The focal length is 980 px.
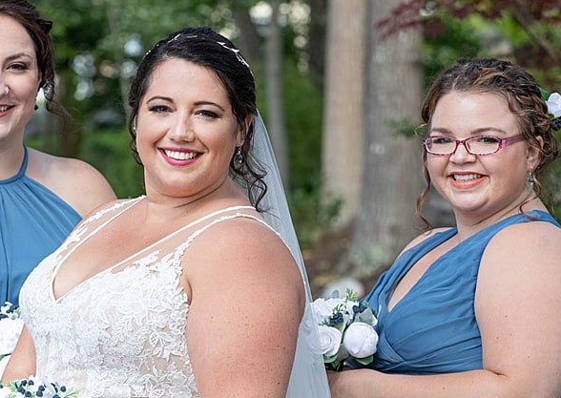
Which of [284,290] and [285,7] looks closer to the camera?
[284,290]

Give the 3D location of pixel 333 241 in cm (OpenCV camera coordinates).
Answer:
(72, 58, 1340)

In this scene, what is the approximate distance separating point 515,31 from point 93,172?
11.1 m

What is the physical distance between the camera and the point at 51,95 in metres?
3.32

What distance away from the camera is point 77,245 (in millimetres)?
2723

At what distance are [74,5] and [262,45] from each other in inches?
161

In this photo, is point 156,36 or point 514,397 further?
point 156,36

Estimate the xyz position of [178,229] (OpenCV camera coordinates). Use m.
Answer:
(-0.26, 0.08, 2.51)

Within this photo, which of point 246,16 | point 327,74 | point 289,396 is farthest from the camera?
point 246,16

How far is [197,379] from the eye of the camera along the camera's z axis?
2.29 m

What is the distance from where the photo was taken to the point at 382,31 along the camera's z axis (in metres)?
10.8

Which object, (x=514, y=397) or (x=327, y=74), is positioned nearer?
(x=514, y=397)

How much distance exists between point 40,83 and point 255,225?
1.22 metres

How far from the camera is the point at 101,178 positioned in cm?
357

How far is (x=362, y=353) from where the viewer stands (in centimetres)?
289

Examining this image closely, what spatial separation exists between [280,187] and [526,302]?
0.79 meters

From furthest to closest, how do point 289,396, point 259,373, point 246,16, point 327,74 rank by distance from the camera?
point 246,16 → point 327,74 → point 289,396 → point 259,373

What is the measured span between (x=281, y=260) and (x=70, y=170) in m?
1.44

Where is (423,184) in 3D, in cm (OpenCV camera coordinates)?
(179, -18, 1253)

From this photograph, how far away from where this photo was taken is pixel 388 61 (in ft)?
35.5

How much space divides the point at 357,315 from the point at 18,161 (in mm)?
1318

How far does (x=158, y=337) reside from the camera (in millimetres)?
2352

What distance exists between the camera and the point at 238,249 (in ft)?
7.59
